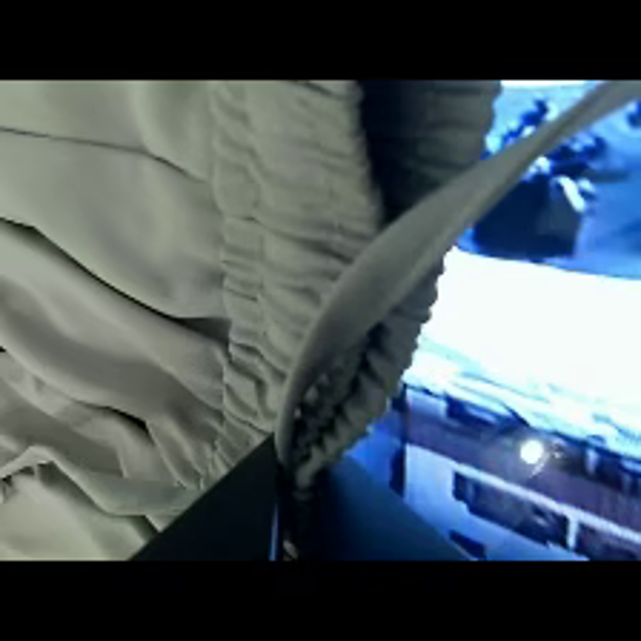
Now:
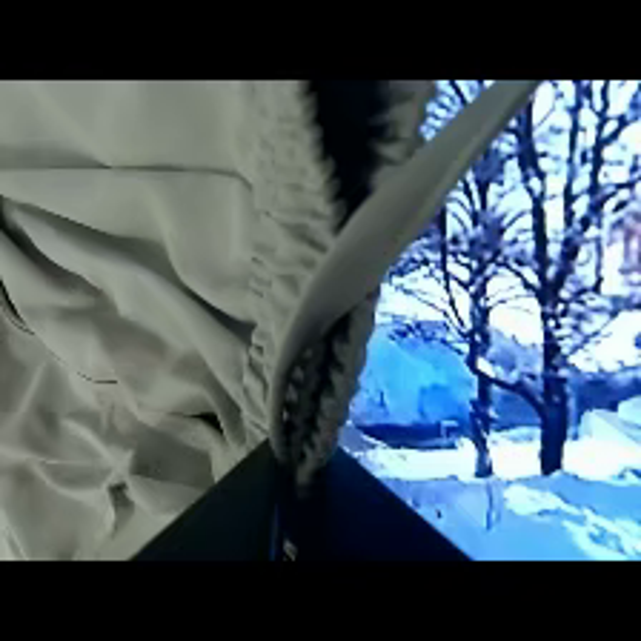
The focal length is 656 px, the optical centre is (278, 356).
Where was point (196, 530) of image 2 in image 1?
on the gripper
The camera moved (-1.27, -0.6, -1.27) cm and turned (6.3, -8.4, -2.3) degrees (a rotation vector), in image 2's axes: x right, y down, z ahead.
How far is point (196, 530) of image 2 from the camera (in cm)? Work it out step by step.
In image 1: it moves with the camera, so can't triangulate
Depth ≈ 13.2 cm
